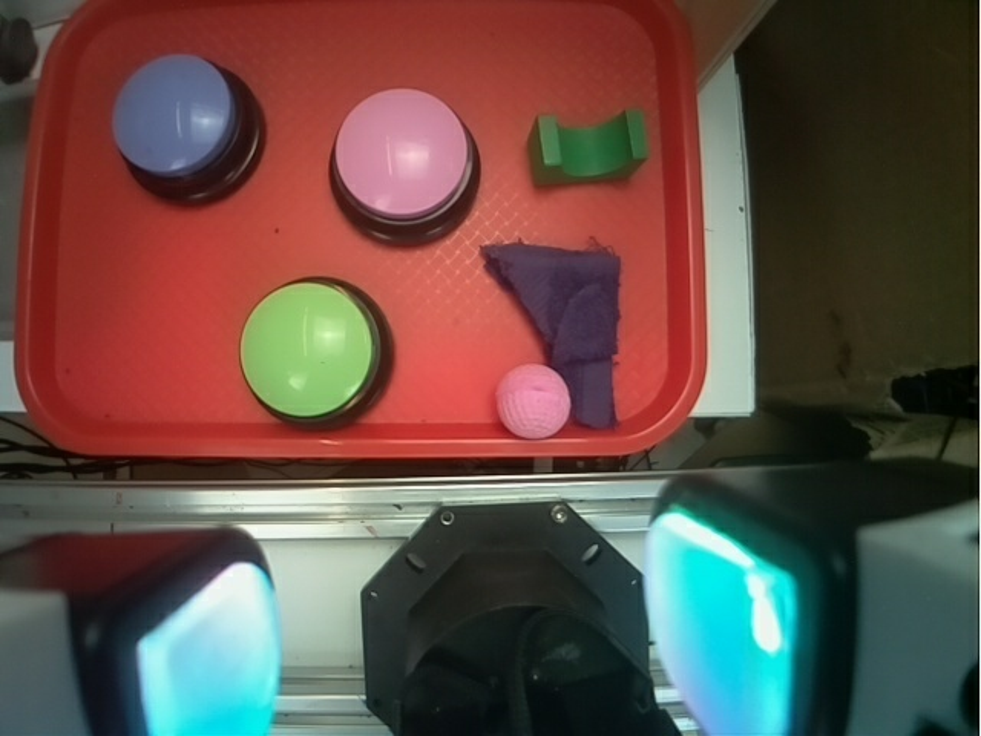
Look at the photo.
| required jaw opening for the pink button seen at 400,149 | 7.1 cm |
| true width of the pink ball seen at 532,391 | 3.8 cm |
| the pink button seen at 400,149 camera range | 26.4 cm |
